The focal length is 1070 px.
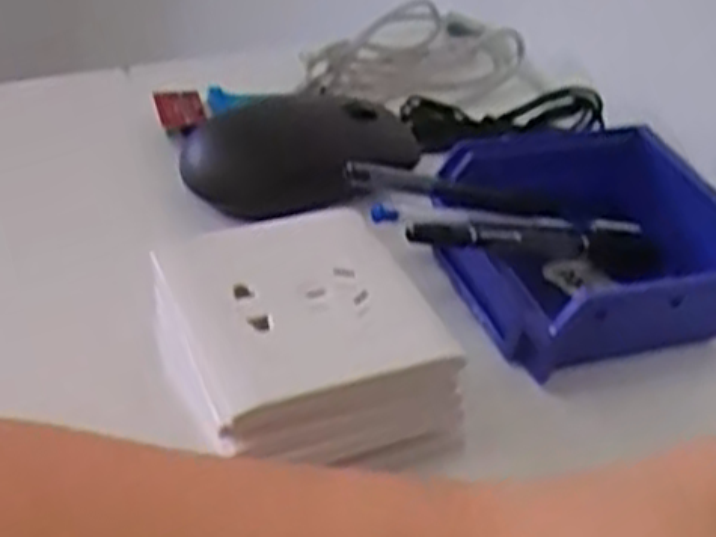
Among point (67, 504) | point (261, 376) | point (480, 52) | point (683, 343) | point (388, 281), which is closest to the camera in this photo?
point (67, 504)

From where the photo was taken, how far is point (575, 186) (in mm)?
471

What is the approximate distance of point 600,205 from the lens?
477 millimetres

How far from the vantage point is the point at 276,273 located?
37.7 cm

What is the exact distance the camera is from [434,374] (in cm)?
36.0

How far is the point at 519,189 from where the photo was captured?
0.461 meters

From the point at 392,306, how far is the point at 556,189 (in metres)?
0.129

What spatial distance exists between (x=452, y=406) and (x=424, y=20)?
11.53 inches

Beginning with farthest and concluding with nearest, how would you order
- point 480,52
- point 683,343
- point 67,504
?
point 480,52 > point 683,343 > point 67,504

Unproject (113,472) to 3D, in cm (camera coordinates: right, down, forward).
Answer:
(-6.2, 5.2, 26.6)

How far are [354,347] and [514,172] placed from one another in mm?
140

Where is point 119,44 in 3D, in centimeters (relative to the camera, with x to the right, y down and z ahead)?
(-18.8, -17.7, 83.0)

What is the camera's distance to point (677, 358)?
1.486 ft

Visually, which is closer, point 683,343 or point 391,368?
point 391,368

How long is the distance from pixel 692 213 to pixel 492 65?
18.4 centimetres

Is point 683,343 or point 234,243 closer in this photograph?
point 234,243

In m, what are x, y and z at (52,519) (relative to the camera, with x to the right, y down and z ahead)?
(-0.074, 0.061, 0.255)

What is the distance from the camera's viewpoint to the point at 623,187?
0.479m

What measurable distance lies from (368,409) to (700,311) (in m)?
0.148

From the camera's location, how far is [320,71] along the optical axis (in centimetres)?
54.2

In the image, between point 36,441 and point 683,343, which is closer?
point 36,441

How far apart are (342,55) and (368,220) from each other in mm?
163

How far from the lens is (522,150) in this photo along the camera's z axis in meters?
0.456
